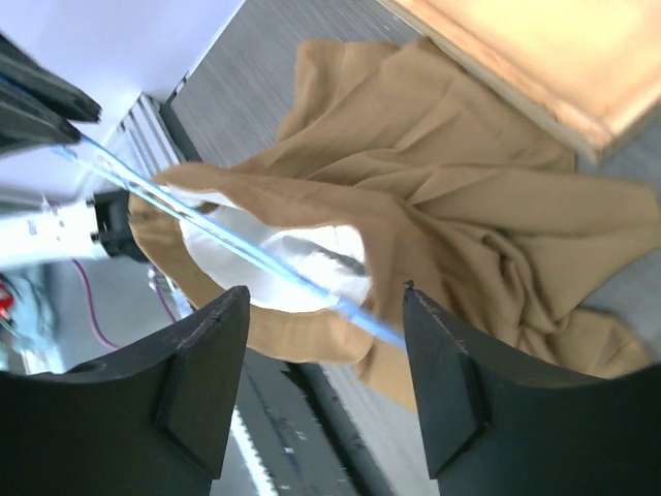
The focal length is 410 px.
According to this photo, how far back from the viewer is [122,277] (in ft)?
2.313

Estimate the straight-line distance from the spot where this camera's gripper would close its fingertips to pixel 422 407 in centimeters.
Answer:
5.3

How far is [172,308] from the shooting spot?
0.627 meters

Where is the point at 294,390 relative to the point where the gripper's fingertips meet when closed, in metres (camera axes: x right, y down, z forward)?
(-0.043, 0.158, 0.348)

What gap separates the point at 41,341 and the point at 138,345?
89.1 cm

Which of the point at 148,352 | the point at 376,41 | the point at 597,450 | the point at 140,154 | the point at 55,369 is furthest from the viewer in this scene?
the point at 55,369

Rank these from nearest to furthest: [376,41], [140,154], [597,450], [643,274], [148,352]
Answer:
[597,450] → [148,352] → [643,274] → [376,41] → [140,154]

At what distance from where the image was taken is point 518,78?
0.348 m

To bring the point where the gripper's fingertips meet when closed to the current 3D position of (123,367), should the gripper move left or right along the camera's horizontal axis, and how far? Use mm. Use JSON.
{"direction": "left", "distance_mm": 35}

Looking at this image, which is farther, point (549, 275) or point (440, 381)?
point (549, 275)

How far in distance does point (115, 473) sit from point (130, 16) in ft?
2.359

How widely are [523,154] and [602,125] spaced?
2.98 inches

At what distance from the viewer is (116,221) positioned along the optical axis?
487 millimetres

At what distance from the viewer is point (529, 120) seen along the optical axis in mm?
380

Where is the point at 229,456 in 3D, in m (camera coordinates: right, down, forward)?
(-0.138, 0.282, 0.542)

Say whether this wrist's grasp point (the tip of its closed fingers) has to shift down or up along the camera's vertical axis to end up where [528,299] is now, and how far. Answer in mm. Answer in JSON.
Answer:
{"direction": "down", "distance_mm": 28}

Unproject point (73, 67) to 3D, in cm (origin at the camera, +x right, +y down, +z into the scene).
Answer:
(-40.5, -28.2, 62.7)

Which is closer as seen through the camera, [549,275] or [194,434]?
[194,434]

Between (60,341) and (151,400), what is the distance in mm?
895

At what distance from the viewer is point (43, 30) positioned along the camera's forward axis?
0.565m

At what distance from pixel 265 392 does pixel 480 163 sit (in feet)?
1.228

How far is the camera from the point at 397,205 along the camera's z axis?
36.7 centimetres

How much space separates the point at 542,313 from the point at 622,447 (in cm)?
34.6

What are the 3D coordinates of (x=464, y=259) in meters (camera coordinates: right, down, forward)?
(0.119, 0.011, 0.363)

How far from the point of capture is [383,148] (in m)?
0.443

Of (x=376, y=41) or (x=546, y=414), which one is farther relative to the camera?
(x=376, y=41)

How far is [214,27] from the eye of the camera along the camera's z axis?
64.4 centimetres
